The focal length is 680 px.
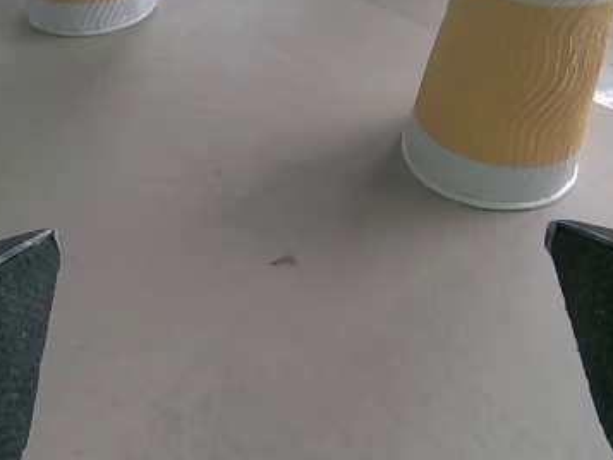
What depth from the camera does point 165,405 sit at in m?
0.20

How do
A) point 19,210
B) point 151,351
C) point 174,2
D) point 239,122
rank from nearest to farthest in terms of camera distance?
1. point 151,351
2. point 19,210
3. point 239,122
4. point 174,2

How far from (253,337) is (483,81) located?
119 millimetres

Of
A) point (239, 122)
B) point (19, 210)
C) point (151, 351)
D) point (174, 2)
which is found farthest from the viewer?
point (174, 2)

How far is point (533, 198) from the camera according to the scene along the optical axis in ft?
0.86

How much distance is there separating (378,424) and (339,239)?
7.1 centimetres

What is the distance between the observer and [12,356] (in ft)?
0.27

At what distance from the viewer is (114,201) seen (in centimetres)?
25.5

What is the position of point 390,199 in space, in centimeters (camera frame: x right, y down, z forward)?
(3.1, -1.2, 26.2)

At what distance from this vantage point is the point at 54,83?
309mm

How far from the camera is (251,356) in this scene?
0.696ft

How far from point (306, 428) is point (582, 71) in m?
0.15

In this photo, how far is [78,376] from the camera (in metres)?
0.20

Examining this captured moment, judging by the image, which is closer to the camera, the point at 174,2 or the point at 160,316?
the point at 160,316

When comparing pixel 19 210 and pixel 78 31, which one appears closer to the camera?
pixel 19 210

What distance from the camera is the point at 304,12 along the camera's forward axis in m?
0.36

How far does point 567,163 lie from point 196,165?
0.14 meters

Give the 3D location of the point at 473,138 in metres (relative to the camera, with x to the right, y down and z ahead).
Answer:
(0.060, -0.034, 0.253)

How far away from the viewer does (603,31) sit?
233 millimetres

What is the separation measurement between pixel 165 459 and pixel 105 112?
16.5 centimetres

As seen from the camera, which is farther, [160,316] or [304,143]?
[304,143]

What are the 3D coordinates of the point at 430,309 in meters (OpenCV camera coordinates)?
(0.039, 0.025, 0.227)

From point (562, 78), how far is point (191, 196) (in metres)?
0.14
